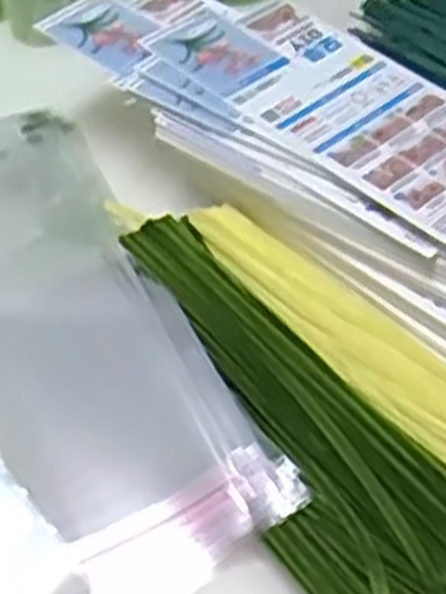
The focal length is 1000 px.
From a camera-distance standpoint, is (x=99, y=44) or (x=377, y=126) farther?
(x=99, y=44)

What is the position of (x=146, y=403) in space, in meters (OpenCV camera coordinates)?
(-0.042, 0.060, 0.554)

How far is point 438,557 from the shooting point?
46.9cm

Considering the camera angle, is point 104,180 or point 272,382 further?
point 104,180

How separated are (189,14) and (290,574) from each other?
0.423m

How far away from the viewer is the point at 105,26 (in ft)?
2.378

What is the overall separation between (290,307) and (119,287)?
0.106m

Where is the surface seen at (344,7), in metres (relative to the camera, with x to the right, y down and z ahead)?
(0.100, -0.236, 0.832)

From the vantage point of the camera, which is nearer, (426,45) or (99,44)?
(99,44)

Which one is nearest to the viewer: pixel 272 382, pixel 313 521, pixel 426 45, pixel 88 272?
pixel 313 521

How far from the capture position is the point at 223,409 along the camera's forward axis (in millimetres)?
535

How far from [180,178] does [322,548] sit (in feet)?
1.046

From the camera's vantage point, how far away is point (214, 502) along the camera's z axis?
1.669 ft

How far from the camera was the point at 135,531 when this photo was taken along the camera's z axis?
0.498m

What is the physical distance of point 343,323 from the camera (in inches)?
22.69

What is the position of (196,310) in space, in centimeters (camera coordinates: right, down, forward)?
(-1.6, 0.8, 58.7)

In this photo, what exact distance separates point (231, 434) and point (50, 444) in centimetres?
10.3

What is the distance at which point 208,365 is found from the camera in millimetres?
553

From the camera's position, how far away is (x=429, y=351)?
1.851 ft

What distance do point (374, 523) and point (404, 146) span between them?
0.247 meters

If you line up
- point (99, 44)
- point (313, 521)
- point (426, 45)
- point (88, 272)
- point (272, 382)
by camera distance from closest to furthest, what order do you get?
point (313, 521), point (272, 382), point (88, 272), point (99, 44), point (426, 45)

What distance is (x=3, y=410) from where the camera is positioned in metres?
0.572

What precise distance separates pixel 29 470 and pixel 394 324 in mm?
222
